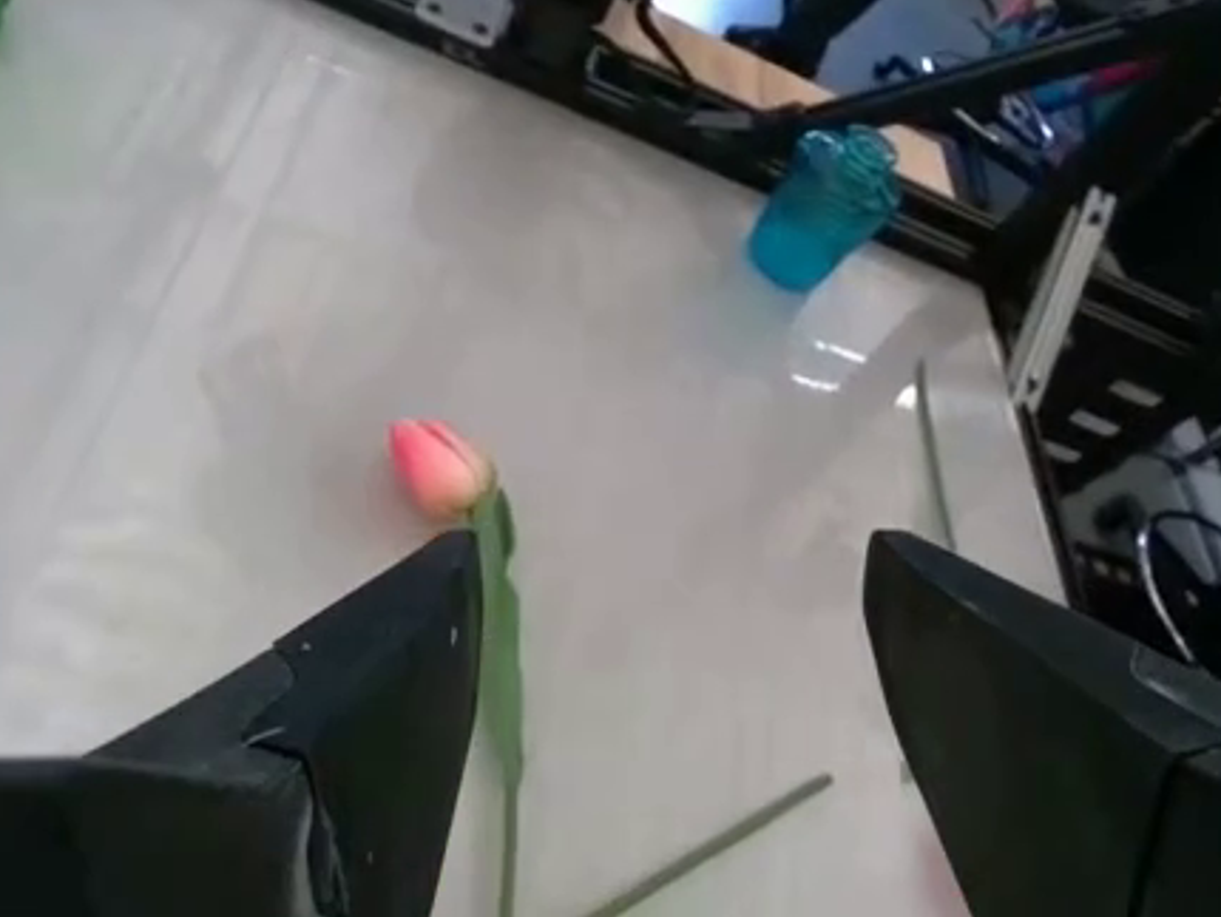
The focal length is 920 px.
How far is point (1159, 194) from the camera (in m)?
2.488
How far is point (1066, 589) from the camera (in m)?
0.522
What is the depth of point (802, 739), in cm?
39.3
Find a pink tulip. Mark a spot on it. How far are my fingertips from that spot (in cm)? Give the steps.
Where the fingertips would meet: pixel (677, 578), depth ≈ 11.0 cm
Pink tulip: pixel (433, 467), depth ≈ 36.3 cm
Ahead = object depth − fingertip depth = 36.3 − 11.0 = 25.3 cm
Right of the fingertips ≈ -7.3 cm
Down from the fingertips ≈ 0.0 cm
Straight-line distance = √(ahead² + right² + down²) = √(25.3² + (-7.3)² + 0.0²) = 26.3 cm
